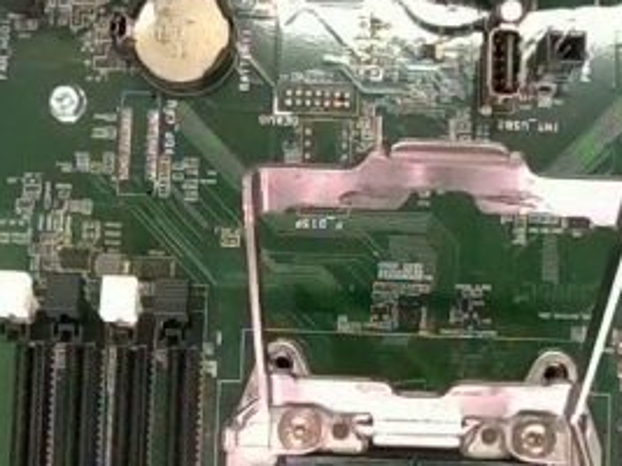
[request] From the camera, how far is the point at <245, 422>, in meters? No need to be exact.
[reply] roughly 0.19 meters
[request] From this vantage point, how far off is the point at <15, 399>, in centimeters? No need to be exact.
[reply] roughly 19 centimeters
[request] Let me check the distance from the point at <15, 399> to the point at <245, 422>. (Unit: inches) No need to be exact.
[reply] roughly 2 inches
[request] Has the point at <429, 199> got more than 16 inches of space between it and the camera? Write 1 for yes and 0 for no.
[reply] 0
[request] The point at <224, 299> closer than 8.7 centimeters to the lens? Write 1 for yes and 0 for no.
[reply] 0
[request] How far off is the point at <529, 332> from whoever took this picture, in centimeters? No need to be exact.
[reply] roughly 19 centimeters
